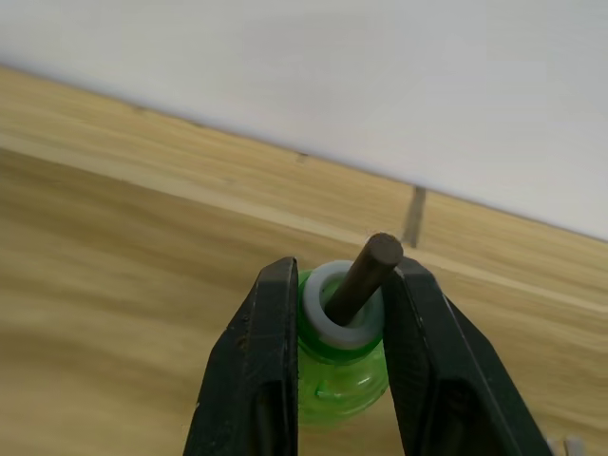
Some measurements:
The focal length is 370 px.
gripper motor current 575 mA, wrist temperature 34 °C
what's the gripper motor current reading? The gripper motor current is 575 mA.
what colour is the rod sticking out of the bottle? The rod is dark brown.
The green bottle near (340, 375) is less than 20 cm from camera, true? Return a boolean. true
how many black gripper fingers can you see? There are two black gripper fingers.
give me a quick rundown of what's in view Two black gripper fingers are on either side of a translucent green bottle with a pale ring at its neck and a brown rod sticking out. Behind it is a light wood-grain surface, with a plain whitish area along the top. Part of something small and grey shows at the bottom right edge.
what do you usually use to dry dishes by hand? A tea towel
